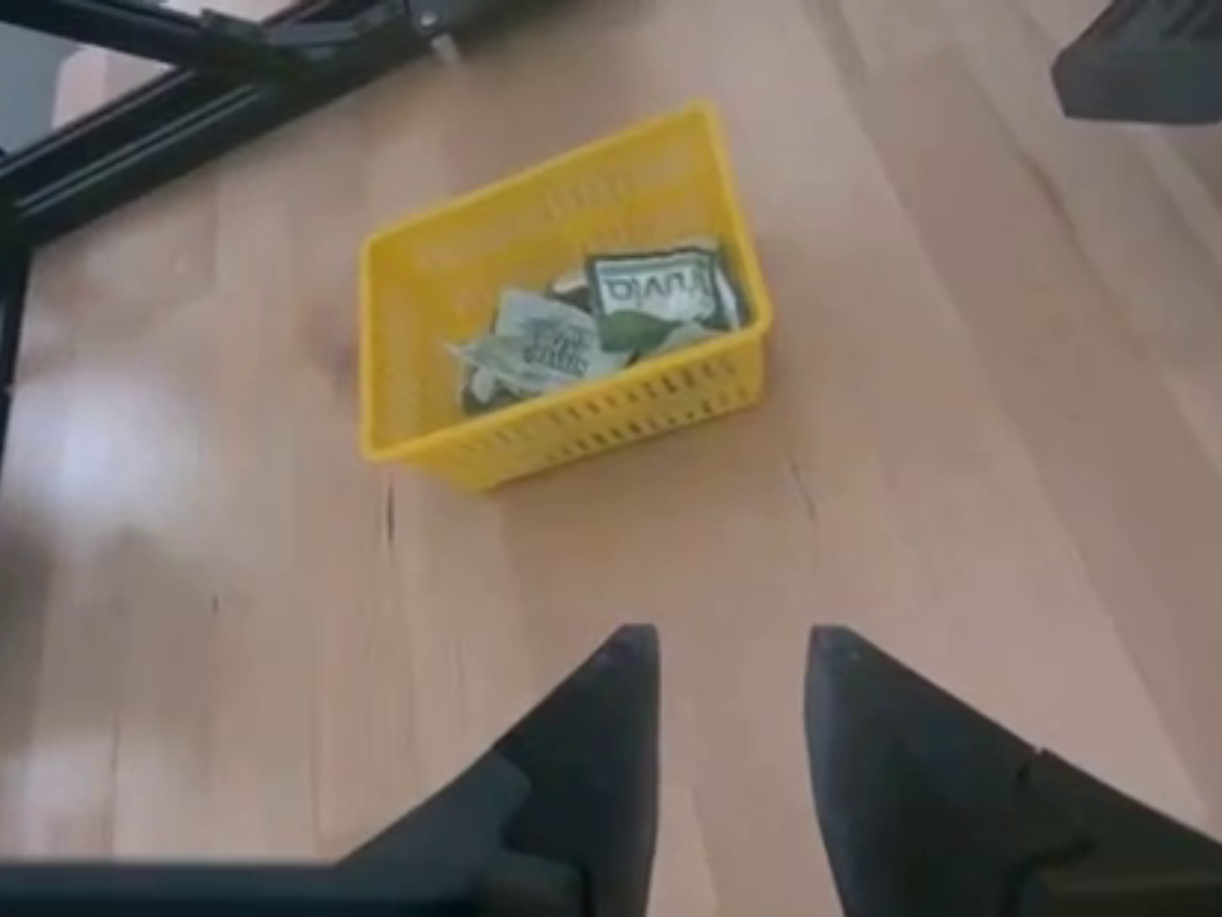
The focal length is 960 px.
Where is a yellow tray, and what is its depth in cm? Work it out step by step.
Location: (633, 194)
Opposite edges: (507, 180), (593, 452)
Apparent span = √((593 - 507)² + (452 - 180)²) = 285 px
True span ≈ 11.5 cm
Depth = focal length · true span / apparent span = 960 · 11.5 / 285 = 38.7 cm
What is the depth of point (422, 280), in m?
0.408
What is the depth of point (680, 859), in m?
0.304
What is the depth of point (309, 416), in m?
0.447
